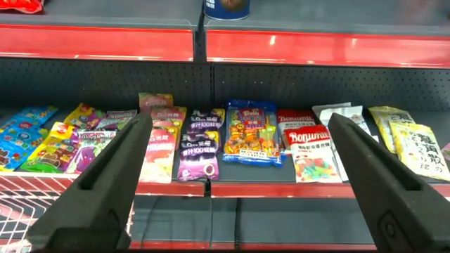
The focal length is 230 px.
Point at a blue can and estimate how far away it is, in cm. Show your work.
Pixel: (223, 10)
Endpoints: (204, 10), (249, 10)
Span in the image = 249 - 204 = 45 px
Real span ≈ 6.1 cm
Depth = focal length * real span / span in the image = 230 * 6.1 / 45 = 31.2 cm
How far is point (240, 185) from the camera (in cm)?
60.3
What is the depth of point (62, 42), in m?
0.30
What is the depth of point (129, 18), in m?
0.30
